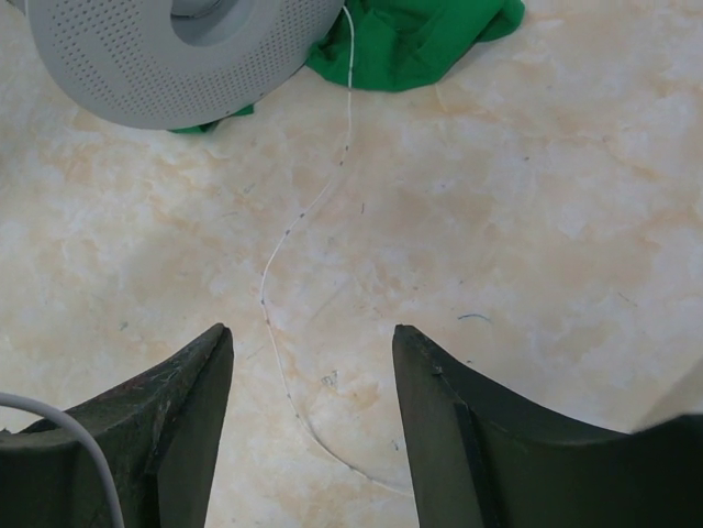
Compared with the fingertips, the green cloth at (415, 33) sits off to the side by 6.4 cm right.
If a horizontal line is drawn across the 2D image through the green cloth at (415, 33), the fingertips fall below it.
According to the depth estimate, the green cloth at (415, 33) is 31.7 cm from the camera.
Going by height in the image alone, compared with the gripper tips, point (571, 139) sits higher.
